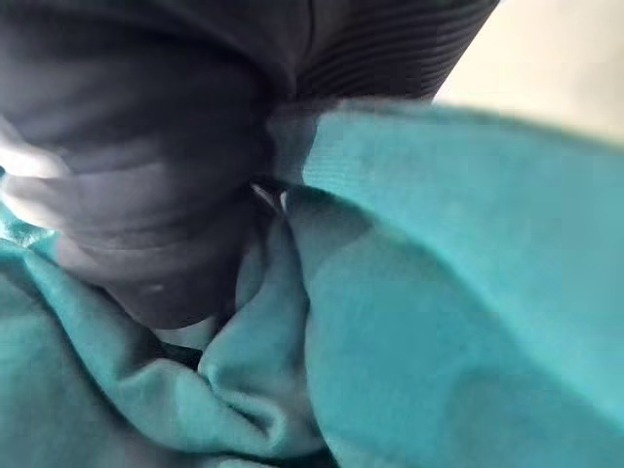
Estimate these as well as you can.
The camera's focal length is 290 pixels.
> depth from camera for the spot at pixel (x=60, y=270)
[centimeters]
7.5
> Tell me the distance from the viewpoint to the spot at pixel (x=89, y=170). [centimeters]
5.4
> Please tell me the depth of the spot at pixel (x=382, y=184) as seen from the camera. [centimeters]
5.1
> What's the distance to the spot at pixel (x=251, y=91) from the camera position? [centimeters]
5.5
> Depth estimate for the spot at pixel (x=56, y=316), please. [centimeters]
7.5
